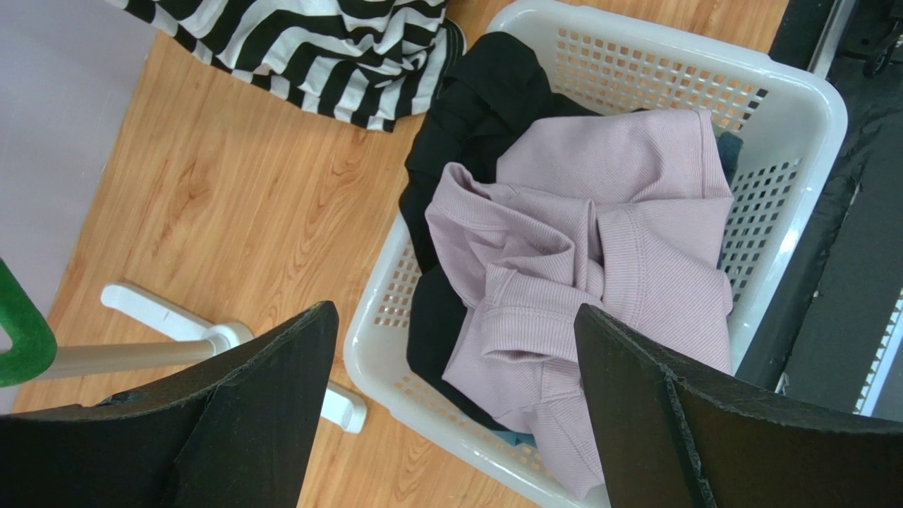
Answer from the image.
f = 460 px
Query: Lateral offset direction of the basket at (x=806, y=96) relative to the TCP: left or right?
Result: Right!
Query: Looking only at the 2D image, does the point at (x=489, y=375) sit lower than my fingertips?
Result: Yes.
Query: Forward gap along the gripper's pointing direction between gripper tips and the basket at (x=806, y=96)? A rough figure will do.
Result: 20 cm from the fingertips.
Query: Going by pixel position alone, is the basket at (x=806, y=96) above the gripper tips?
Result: Yes.
